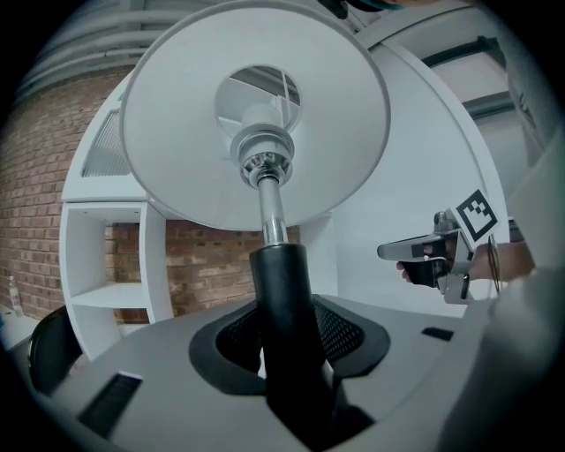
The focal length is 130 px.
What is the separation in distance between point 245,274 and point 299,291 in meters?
0.640

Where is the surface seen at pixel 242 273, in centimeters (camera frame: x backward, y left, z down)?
(-64.7, 21.4, 23.8)

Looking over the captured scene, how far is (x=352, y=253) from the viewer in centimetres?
71.9

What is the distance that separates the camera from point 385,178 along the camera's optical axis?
57.4 centimetres

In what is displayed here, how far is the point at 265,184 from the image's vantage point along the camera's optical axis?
0.105 meters

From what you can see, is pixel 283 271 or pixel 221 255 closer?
pixel 283 271

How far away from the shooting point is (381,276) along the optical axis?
1.879ft

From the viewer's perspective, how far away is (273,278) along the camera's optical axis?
8.1 cm

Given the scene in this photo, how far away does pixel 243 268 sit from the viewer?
0.653m

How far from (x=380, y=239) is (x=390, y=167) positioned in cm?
38.1

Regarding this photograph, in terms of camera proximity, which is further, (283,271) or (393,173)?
(393,173)

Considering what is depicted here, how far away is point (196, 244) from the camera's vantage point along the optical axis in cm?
54.1

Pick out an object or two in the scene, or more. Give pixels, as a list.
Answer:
- shade (256,114)

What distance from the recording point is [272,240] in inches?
3.76

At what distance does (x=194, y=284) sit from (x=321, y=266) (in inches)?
24.66

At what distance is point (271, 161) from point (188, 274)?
637 millimetres

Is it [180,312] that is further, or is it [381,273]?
[381,273]

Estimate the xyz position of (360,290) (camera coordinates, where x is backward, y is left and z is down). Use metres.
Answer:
(-0.654, -0.433, 0.358)
